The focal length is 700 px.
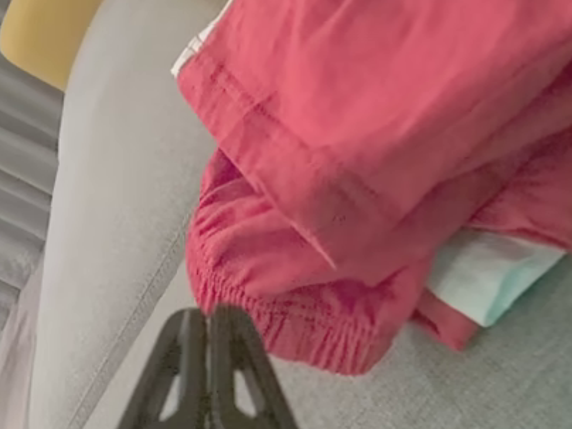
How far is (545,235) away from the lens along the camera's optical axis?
0.169 meters

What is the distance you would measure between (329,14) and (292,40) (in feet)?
0.051

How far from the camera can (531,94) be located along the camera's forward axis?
149 mm

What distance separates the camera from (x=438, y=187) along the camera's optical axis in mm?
174

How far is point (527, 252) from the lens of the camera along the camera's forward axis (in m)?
0.181

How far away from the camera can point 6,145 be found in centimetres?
370.0

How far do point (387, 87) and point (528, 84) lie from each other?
0.135 feet

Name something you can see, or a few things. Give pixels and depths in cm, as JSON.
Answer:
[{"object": "garment", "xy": [497, 33], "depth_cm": 15.4}]

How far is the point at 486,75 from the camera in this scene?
0.489 ft

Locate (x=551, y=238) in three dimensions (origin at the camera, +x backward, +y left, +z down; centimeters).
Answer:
(-16.9, -6.1, 0.6)

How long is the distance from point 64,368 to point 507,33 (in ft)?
2.148

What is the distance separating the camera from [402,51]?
0.601ft

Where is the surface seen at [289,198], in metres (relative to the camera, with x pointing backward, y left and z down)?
(-0.162, 0.000, -0.003)

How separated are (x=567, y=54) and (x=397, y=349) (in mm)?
102

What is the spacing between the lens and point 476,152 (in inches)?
6.44
